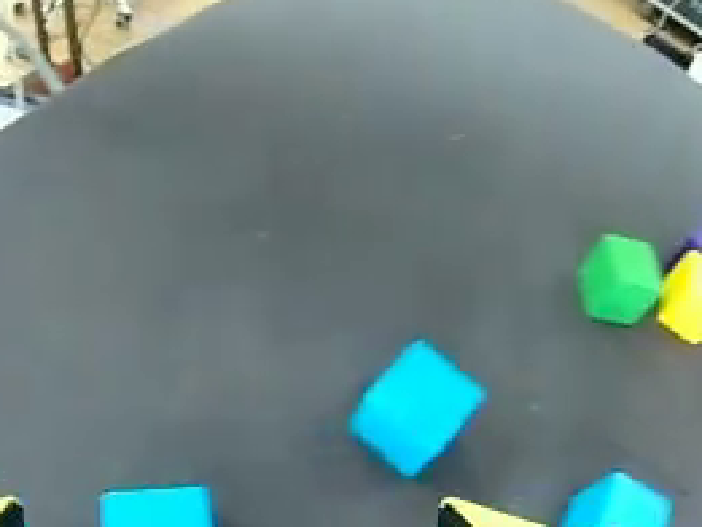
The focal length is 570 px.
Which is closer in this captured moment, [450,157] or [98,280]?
[98,280]

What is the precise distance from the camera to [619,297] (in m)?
0.25

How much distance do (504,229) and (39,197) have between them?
229 mm

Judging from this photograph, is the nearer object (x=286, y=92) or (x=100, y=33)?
(x=286, y=92)

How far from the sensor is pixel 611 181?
0.34m

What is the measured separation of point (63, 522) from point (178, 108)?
0.732 ft

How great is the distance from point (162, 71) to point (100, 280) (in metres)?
0.16

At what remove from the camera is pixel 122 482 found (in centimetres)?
16.9

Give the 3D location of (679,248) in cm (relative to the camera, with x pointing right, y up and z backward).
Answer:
(20.9, 1.3, -31.7)

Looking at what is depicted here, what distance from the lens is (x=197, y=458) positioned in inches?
7.12

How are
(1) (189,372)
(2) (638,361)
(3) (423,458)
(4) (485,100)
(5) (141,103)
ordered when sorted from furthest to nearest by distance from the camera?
1. (4) (485,100)
2. (5) (141,103)
3. (2) (638,361)
4. (1) (189,372)
5. (3) (423,458)

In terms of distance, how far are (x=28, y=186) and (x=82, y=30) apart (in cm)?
176.1

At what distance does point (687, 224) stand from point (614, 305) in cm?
13.8

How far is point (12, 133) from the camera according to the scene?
263 mm

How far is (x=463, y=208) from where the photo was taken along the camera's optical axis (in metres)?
0.29

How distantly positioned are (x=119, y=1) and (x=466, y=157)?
5.940 ft

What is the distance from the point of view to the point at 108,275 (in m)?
0.22

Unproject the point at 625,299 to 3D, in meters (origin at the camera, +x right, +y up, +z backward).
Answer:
(0.133, -0.015, -0.252)

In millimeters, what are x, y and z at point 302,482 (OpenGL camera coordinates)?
(-15, -75, -184)

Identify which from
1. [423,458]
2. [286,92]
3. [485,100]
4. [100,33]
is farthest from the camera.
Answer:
[100,33]

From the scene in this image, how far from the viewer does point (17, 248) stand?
218 mm

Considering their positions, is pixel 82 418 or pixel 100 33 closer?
pixel 82 418

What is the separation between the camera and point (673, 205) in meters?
0.34
